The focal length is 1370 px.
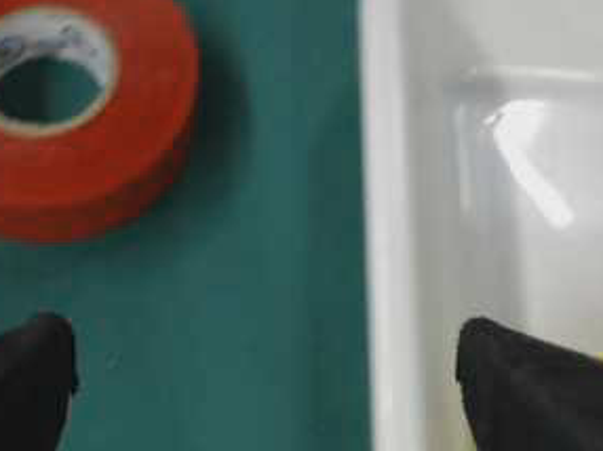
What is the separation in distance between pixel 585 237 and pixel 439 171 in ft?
0.126

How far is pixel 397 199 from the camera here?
0.286 m

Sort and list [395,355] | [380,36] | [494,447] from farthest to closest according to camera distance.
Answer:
[380,36] > [395,355] > [494,447]

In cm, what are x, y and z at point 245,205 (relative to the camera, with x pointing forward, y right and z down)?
(33.1, -1.3, -0.5)

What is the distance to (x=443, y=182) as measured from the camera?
0.334 metres

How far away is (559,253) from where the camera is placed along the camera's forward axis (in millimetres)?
329

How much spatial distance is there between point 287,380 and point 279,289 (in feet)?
0.075

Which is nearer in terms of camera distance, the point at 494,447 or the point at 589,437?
the point at 589,437

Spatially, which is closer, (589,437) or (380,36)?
(589,437)

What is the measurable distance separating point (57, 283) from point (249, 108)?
0.066 meters

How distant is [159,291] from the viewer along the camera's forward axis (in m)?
0.319

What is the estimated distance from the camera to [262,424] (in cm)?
30.5

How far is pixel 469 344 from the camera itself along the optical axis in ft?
0.493

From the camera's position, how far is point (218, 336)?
1.032 ft

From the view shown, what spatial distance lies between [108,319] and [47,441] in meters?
0.172

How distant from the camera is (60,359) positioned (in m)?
0.148

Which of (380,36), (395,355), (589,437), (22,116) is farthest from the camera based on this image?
(22,116)

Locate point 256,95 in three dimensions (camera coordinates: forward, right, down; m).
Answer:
(0.345, -0.011, -0.032)

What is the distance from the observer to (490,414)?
14.1 centimetres

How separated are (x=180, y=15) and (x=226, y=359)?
0.278 ft

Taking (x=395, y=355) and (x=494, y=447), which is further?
(x=395, y=355)

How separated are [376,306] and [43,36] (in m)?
0.120

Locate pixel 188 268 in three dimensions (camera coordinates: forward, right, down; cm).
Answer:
(32.2, -2.7, 1.0)
